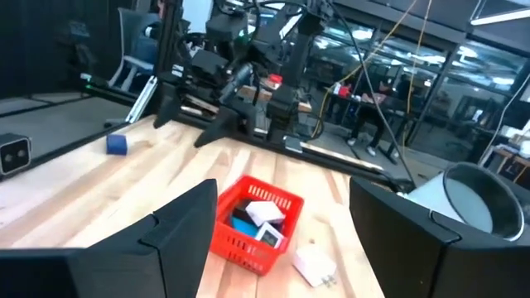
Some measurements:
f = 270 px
To face the white plug block @ (315,266) head-on, the hand should translate 58 mm right and 215 mm down.
Along where the gripper points, the separation between its tips and the socket is 240 mm.
For alignment with the socket, the direction of travel is left.
Looking through the camera, the white plug block @ (315,266) is about 352 mm away.
